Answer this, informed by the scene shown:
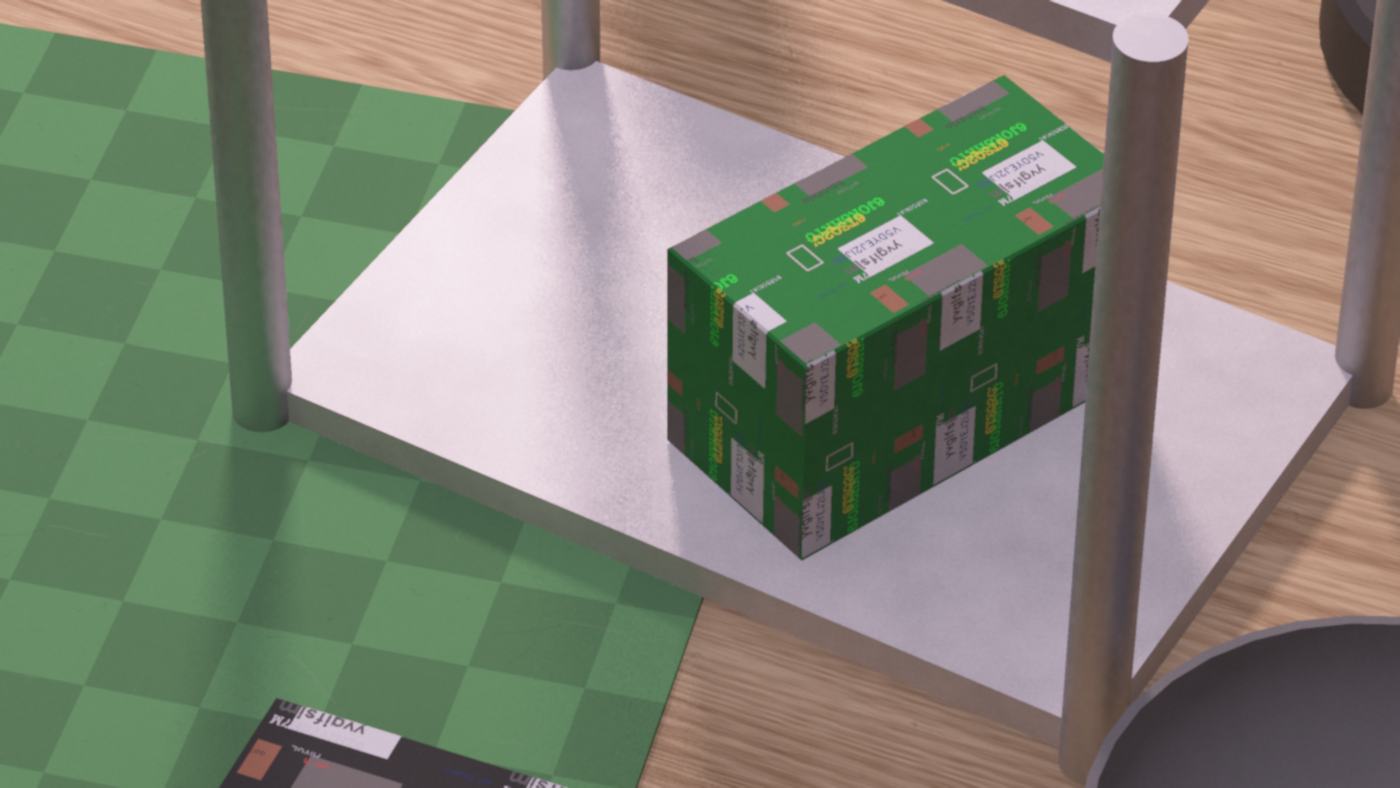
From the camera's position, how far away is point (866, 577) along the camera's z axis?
1471 millimetres

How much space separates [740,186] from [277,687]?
0.233 meters

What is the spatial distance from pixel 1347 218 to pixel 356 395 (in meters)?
0.309

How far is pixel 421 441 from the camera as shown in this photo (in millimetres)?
1509

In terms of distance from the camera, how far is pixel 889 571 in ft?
4.831

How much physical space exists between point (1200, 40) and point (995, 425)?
0.216 m

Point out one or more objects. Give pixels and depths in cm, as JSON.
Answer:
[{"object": "box", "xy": [887, 316], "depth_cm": 143.8}]

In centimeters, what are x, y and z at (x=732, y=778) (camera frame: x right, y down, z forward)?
(0.9, 10.4, 143.6)

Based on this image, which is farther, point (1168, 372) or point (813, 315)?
point (1168, 372)

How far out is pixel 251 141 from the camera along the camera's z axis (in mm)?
1453

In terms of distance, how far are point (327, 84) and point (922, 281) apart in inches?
10.61

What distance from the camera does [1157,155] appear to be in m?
1.276

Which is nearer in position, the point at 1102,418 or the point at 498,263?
the point at 1102,418

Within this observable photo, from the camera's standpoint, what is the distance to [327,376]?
1528 mm

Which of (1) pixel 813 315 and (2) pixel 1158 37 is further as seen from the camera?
(1) pixel 813 315

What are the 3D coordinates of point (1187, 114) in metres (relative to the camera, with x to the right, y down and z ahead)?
(0.150, -0.086, 1.637)

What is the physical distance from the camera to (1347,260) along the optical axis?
1509 millimetres

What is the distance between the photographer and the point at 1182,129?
1631mm
